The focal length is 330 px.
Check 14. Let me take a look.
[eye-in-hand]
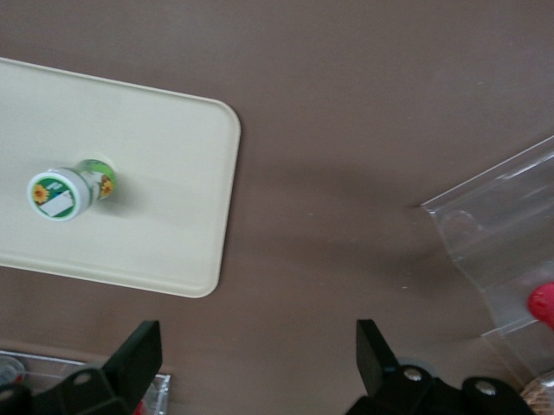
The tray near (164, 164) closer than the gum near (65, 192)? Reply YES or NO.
NO.
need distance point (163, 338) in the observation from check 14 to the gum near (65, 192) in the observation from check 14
27.0cm.
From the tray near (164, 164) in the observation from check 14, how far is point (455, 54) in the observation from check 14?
36.6cm.
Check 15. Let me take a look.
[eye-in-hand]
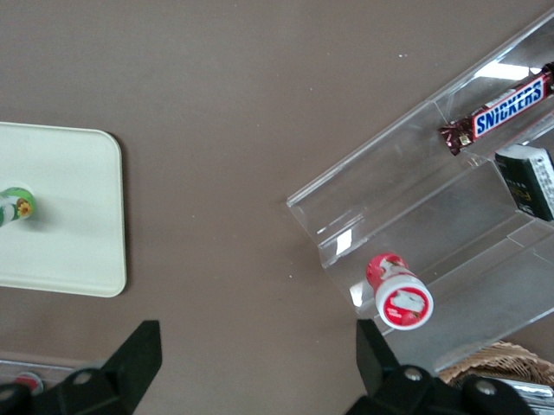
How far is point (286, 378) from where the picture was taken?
56.6cm.
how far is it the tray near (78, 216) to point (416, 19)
55.8cm.
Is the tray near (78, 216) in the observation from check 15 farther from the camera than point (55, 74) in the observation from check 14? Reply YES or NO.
YES.
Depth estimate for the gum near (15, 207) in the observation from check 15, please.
48.1cm.
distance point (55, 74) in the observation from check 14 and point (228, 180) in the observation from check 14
23.2cm.
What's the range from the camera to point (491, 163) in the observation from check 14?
41.5cm.
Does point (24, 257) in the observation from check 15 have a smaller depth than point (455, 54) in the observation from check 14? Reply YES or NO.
NO.
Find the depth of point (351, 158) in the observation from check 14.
41.3cm.
